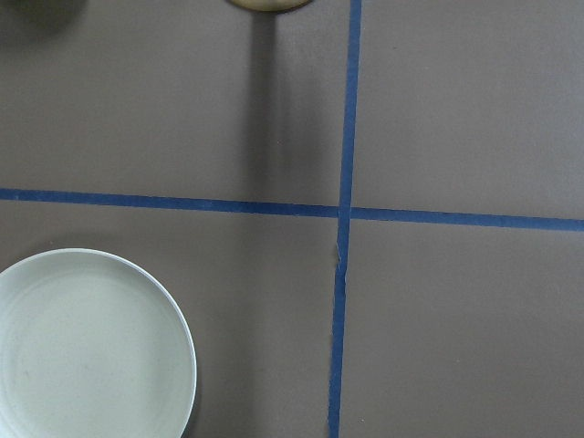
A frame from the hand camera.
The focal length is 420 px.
Is pixel <380, 290> more distant from the camera than 20 centimetres? Yes or no?
=> Yes
What's the depth to pixel <3, 204>? In centimetres, please. No need to be exact.
=> 37
What distance separates pixel <546, 337> from the camera? In centimetres, please. No need to be exact.
=> 36
